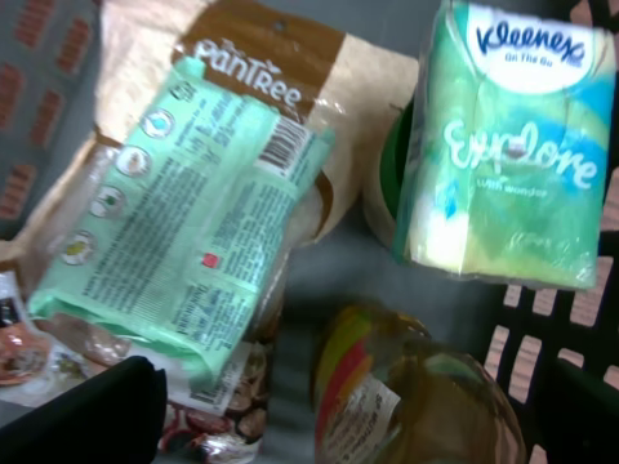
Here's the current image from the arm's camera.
[request] Which side edge of the image is the bottle seen at (410, 404) not nearer to than the teal packet seen at (156, 272), right or left?
[reply] left
[request] Towing the bottle seen at (410, 404) and the teal packet seen at (156, 272) away from the lens together, is the bottle seen at (410, 404) the trailing one?
[reply] yes
[request] Exchanging the bottle seen at (410, 404) with the teal packet seen at (156, 272), does the teal packet seen at (156, 272) travel toward the image's left or right side?
[reply] right
[request] If the picture were flipped upside down, would the bottle seen at (410, 404) be above the teal packet seen at (156, 272)?
[reply] yes
